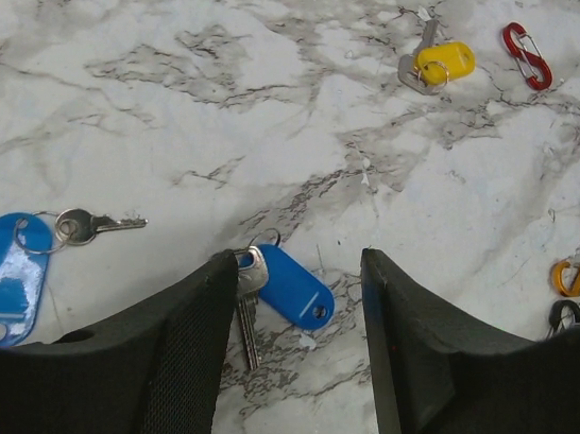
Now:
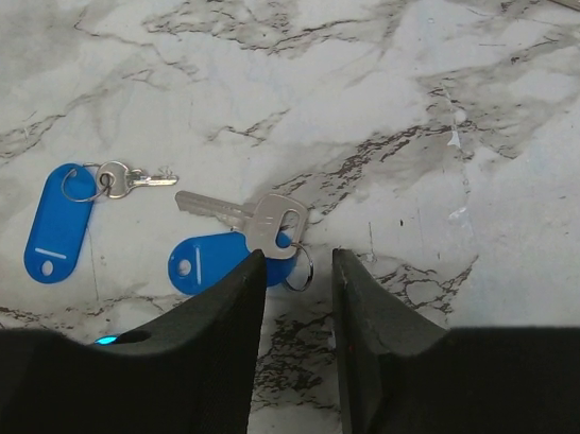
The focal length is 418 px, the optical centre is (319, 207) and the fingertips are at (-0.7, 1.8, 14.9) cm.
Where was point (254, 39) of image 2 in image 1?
[205, 94]
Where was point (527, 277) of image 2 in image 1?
[417, 270]
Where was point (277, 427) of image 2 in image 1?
[269, 423]
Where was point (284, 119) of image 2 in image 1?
[240, 164]
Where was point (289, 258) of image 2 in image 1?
[267, 280]
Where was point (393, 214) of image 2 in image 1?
[332, 237]
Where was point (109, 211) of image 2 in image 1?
[72, 260]
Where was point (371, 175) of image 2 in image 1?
[313, 208]
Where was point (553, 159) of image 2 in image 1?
[421, 191]
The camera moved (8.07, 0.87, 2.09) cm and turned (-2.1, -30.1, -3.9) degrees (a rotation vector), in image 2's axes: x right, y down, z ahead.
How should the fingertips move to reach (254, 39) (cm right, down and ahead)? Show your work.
In image 1: (205, 94)
Lens distortion: small
With the camera's turn undone = (205, 94) rotated by (2.1, 30.1, 3.9) degrees = (438, 77)
Shift in x = 438 − 254 = 184 px
Pixels from centre = 438 − 319 = 119 px
Depth = (focal length × move right − pixels from centre × move ahead) ÷ shift = (418 × 8.07 − 119 × 2.09) ÷ 184 = (3373.26 − 248.71) ÷ 184 = 3124.55 ÷ 184 = 17.0 cm
Right of the camera = (x − centre x) × depth ÷ focal length = (254 − 319) × 17.0 ÷ 418 = -2.6 cm
Down from the camera = (y − centre y) × depth ÷ focal length = (39 − 207) × 17.0 ÷ 418 = -6.8 cm
Offset = (right, down, depth) − fingertips = (-2.6, -6.8, 17.0) − (-0.7, 1.8, 14.9) = (-1.9, -8.6, 2.1) cm
Between the fingers? no
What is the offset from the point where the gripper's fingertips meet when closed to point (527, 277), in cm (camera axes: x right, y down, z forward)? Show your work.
In image 1: (417, 270)
Lens distortion: small
With the camera's turn undone = (417, 270) rotated by (2.1, 30.1, 3.9) degrees = (704, 290)
Shift in x = 704 − 527 = 177 px
Pixels from centre = 704 − 319 = 385 px
Depth = (focal length × move right − pixels from centre × move ahead) ÷ shift = (418 × 8.07 − 385 × 2.09) ÷ 177 = (3373.26 − 804.65) ÷ 177 = 2568.61 ÷ 177 = 14.5 cm
Right of the camera = (x − centre x) × depth ÷ focal length = (527 − 319) × 14.5 ÷ 418 = 7.2 cm
Down from the camera = (y − centre y) × depth ÷ focal length = (277 − 207) × 14.5 ÷ 418 = 2.4 cm
Offset = (right, down, depth) − fingertips = (7.2, 2.4, 14.5) − (-0.7, 1.8, 14.9) = (7.9, 0.6, -0.4) cm
Between the fingers? no
